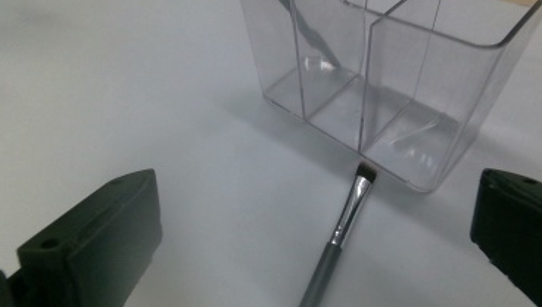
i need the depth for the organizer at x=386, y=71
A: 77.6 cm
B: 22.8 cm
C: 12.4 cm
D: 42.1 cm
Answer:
C
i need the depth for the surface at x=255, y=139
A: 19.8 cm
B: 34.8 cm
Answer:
A
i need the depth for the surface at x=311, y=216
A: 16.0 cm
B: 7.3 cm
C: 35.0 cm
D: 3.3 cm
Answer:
A
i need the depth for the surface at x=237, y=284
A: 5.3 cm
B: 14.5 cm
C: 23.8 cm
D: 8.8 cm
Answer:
B
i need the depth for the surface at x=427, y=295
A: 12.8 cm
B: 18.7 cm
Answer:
A
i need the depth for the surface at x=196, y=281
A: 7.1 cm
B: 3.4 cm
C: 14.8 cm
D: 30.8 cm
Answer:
C
